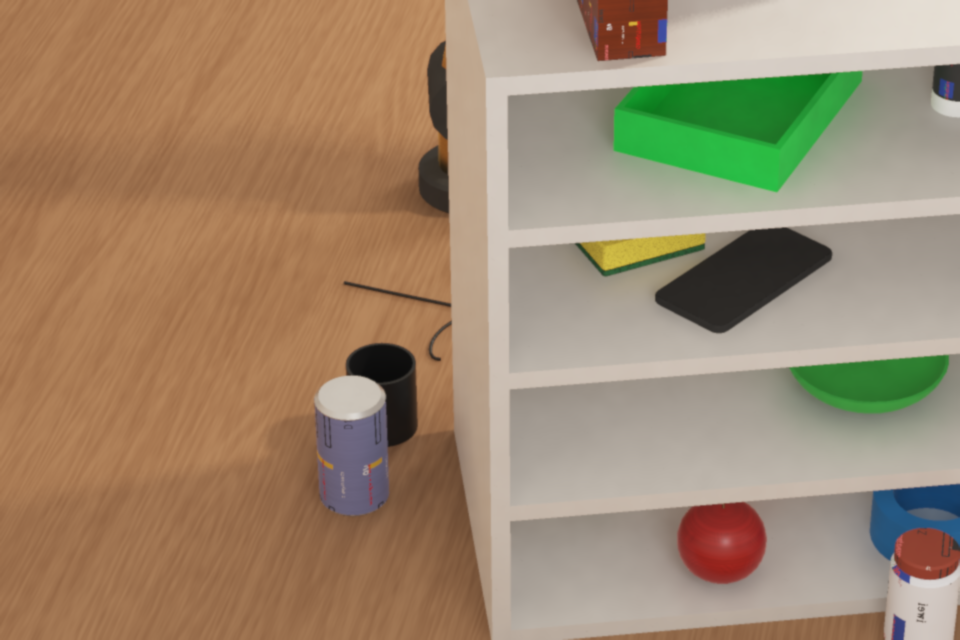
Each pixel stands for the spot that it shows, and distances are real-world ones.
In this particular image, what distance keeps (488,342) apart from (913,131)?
0.40m

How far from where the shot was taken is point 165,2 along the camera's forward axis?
11.317 ft

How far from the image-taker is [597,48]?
7.108 feet

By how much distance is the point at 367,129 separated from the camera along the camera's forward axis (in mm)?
3204

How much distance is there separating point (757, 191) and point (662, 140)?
0.09m

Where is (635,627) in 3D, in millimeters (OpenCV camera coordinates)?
(139, 274, 2504)

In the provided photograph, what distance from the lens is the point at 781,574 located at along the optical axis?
2.54 metres

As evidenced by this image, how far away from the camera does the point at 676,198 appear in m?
2.27

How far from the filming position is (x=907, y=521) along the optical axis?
8.298 ft

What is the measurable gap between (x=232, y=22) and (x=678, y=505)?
3.958 ft

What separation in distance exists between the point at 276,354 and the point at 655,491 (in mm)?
575

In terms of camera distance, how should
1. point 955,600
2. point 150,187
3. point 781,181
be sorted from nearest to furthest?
point 781,181, point 955,600, point 150,187

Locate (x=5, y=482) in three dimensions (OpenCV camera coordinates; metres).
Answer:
(-0.455, 0.156, 2.692)

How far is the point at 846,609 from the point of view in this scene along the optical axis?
8.271ft

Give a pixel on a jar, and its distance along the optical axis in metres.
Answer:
(923, 586), 2.420 metres

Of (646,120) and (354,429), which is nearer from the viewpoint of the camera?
(646,120)

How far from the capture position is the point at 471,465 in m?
2.57

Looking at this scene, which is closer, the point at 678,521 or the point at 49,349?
the point at 678,521
